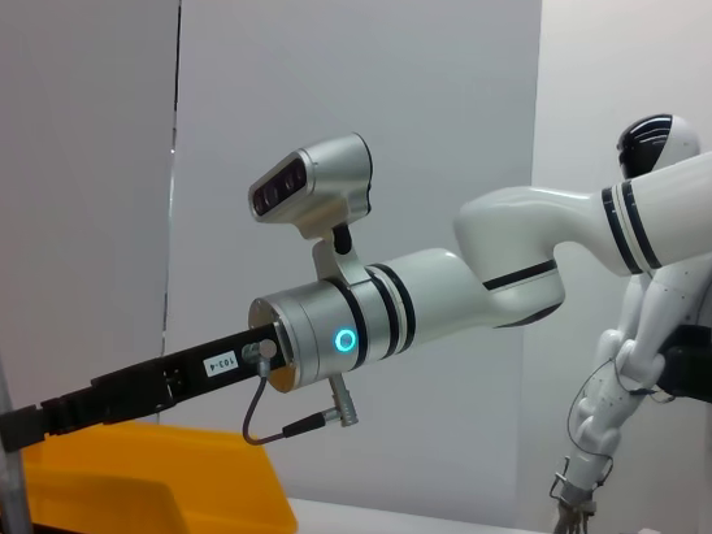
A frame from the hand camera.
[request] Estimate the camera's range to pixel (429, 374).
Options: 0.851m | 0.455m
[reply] 0.851m
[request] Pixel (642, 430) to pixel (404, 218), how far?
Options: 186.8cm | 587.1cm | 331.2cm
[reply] 186.8cm
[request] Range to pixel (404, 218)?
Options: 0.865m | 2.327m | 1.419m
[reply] 0.865m
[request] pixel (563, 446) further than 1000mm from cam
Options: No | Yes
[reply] Yes
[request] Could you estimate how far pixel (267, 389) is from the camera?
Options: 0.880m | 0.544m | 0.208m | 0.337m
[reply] 0.880m
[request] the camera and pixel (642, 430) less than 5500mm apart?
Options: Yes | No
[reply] Yes
